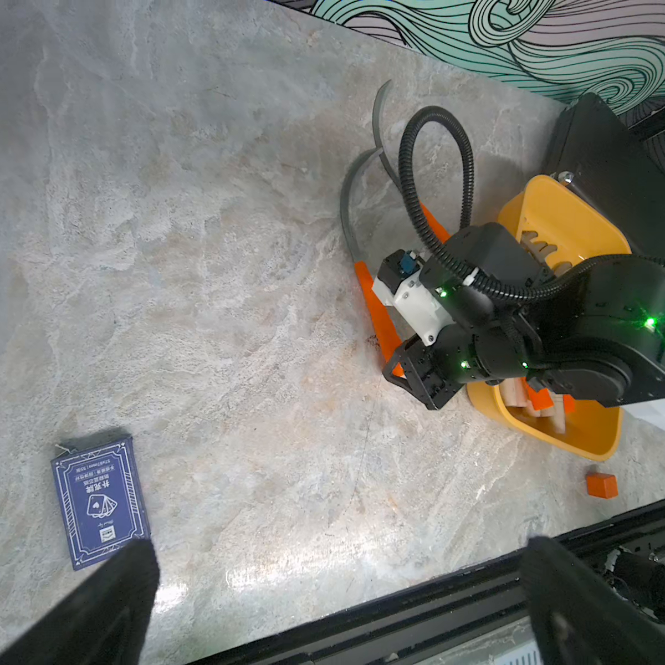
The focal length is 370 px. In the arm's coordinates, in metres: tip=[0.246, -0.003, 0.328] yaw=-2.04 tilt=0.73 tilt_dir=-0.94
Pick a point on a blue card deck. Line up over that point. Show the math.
Blue card deck: at (96, 474)
Spot straight below the gripper: (221, 442)
Offset right in the image ≈ -0.107 m
Offset up in the image ≈ -0.021 m
Image right, in the arm's axes = (cos(yaw), sin(yaw)) = (cos(-2.04), sin(-2.04)) = (-0.452, -0.892)
Image up, in the arm's axes = (-sin(yaw), cos(yaw)) = (0.892, -0.452)
Move = offset right × image right + offset up × image up = -0.107 × (-0.452, -0.892) + (-0.021) × (0.892, -0.452) = (0.030, 0.105) m
Target = tip + move = (0.246, -0.003) + (0.030, 0.105) = (0.276, 0.102) m
Distance to move = √(0.030² + 0.105²) = 0.109 m
Lined up already (within 0.02 m)? 0.109 ≥ 0.02, so no
